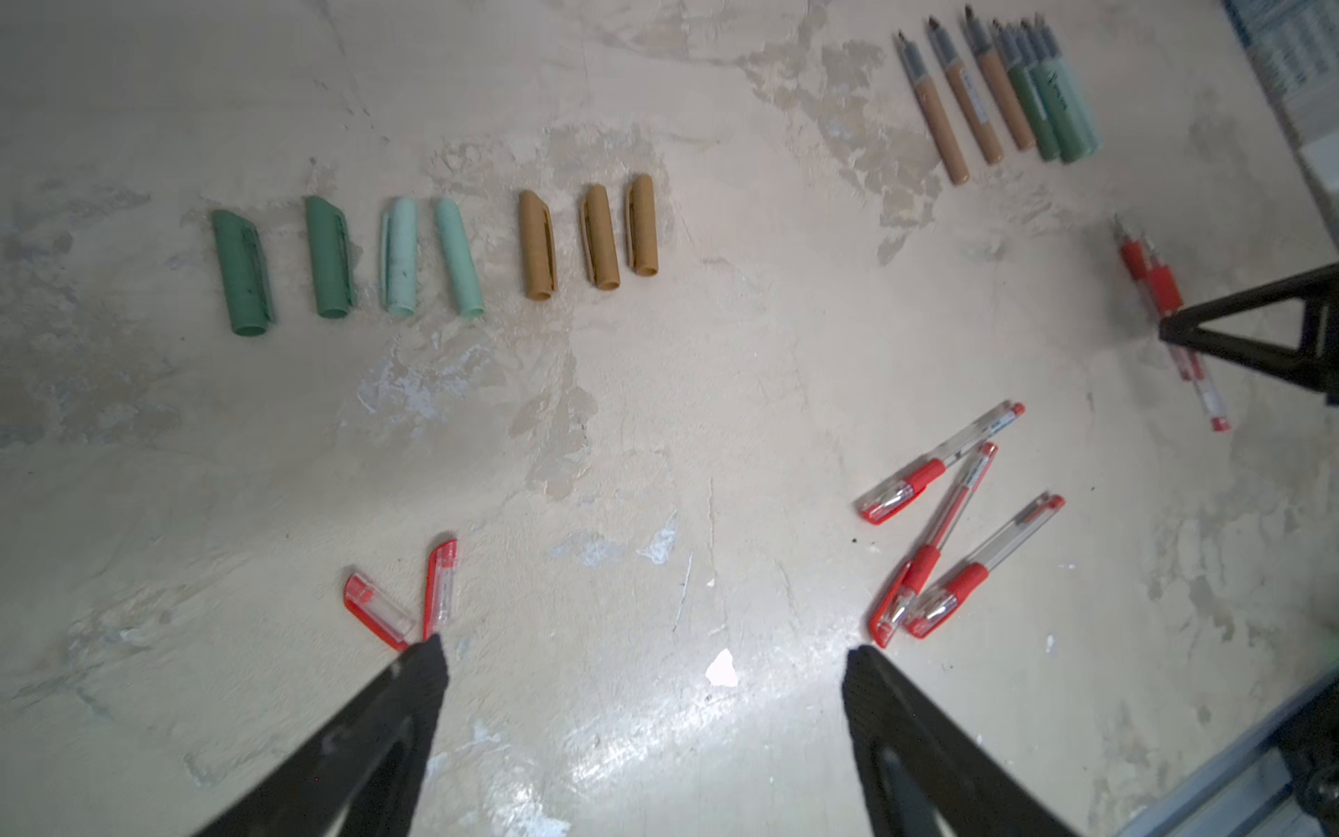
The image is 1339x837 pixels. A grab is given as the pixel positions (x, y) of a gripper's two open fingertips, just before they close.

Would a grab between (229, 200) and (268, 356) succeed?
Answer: Yes

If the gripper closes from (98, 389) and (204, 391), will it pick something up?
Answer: No

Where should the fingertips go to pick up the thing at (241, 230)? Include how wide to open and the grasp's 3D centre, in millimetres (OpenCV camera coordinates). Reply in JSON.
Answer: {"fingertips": [[204, 283], [289, 271]], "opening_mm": 36, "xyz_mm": [-194, -58, 230]}

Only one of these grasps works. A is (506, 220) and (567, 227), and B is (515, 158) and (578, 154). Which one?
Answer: A

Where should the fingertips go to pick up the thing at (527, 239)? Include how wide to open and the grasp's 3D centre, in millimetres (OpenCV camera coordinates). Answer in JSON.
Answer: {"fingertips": [[534, 188], [542, 315]], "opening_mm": 72, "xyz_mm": [-60, -82, 267]}

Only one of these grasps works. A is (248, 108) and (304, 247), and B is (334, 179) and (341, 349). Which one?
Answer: B

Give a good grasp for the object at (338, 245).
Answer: [[319, 178], [347, 348]]

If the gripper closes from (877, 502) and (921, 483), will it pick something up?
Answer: No

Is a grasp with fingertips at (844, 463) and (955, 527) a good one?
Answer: No

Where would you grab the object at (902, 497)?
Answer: [[886, 466], [914, 520]]

